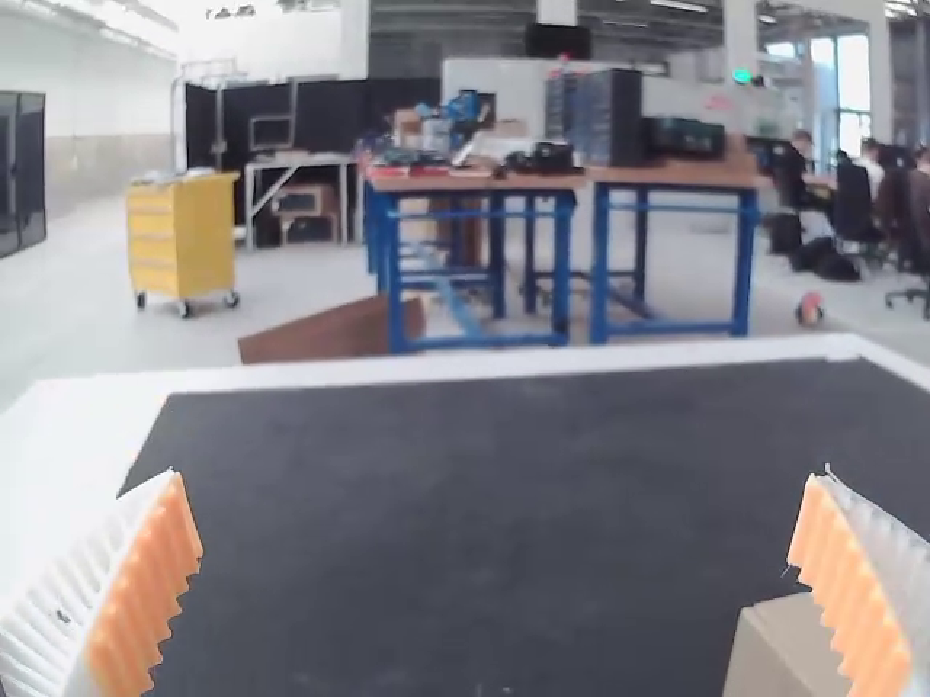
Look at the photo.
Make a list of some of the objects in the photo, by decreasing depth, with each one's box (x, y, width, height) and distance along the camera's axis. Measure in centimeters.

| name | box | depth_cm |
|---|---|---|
| white metal table | [244, 152, 111, 99] | 790.1 |
| black bag | [769, 213, 33, 43] | 723.2 |
| black bag | [789, 237, 47, 35] | 658.6 |
| black storage cabinet | [0, 91, 46, 167] | 650.4 |
| black office chair | [833, 163, 56, 106] | 634.7 |
| black bag | [814, 248, 48, 35] | 624.1 |
| black office chair | [875, 167, 45, 105] | 607.9 |
| cardboard box | [394, 109, 29, 39] | 590.7 |
| yellow tool cabinet | [126, 174, 114, 144] | 487.3 |
| blue workbench | [589, 163, 170, 181] | 422.4 |
| brown wooden board | [238, 296, 188, 68] | 334.1 |
| cardboard box | [724, 592, 128, 105] | 33.2 |

